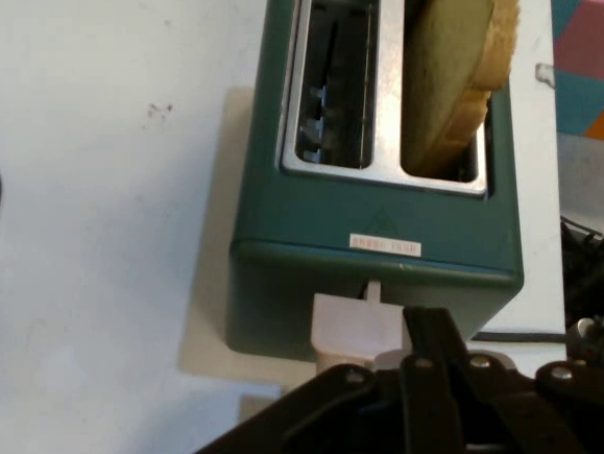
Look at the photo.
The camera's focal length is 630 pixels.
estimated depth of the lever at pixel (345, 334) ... 0.251 m.
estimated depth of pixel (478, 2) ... 0.276 m.
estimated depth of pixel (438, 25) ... 0.322 m.
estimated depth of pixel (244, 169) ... 0.279 m.
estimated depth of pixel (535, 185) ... 0.473 m.
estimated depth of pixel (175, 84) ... 0.484 m.
